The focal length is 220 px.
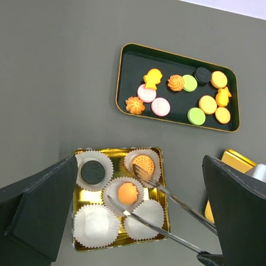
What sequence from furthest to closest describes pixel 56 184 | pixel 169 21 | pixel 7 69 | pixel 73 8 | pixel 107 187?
pixel 169 21 → pixel 73 8 → pixel 7 69 → pixel 107 187 → pixel 56 184

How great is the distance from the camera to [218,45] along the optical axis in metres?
0.61

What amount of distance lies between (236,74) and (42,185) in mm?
628

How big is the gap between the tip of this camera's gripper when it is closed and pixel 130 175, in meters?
0.28

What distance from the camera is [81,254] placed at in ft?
1.27

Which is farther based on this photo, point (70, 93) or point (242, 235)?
point (70, 93)

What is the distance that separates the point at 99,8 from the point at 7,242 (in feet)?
1.91

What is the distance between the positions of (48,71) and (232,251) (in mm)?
468

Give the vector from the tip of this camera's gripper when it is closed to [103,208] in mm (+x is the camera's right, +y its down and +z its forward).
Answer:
(-58, 116, 240)

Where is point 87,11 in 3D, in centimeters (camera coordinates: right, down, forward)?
(-11.2, -29.8, 52.9)

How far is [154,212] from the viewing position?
1.344ft

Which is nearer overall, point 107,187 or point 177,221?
point 107,187

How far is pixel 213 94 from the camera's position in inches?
21.83

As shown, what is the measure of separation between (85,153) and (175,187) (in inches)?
8.17

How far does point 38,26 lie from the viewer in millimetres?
485

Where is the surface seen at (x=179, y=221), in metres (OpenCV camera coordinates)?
(0.098, 0.185, 0.448)

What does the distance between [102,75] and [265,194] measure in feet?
1.50

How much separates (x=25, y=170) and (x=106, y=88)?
23.3cm

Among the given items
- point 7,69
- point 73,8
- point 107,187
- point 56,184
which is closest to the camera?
point 56,184

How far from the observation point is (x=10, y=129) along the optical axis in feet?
1.36

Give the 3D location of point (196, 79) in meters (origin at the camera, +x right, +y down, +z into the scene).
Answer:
(0.163, -0.136, 0.546)

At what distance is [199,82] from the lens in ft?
1.80

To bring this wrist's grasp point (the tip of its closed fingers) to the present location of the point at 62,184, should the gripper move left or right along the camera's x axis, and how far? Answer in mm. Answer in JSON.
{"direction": "left", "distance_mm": 44}

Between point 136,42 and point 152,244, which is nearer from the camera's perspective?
point 152,244

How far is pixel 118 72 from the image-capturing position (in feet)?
1.65

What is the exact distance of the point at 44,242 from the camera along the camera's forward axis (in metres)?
0.10

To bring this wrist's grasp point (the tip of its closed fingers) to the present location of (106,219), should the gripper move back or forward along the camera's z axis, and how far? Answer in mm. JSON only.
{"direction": "forward", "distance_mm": 239}
